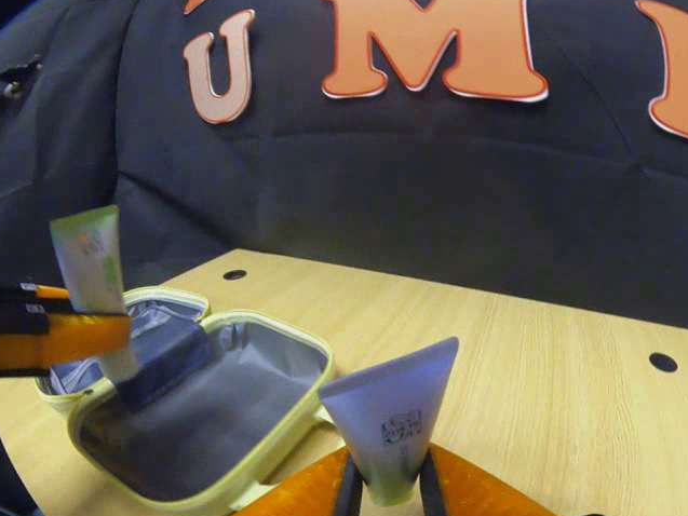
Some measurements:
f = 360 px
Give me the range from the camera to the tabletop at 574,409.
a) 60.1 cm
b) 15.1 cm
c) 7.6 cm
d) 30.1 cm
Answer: d)
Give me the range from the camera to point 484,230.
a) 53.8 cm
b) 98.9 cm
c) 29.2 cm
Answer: a)
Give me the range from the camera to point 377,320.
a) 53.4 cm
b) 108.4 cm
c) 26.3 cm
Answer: a)
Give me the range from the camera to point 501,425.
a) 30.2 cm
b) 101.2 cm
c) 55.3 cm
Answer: a)
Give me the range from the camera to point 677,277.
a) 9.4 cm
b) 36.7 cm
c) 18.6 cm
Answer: b)
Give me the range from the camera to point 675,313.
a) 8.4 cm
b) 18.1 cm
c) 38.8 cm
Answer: c)
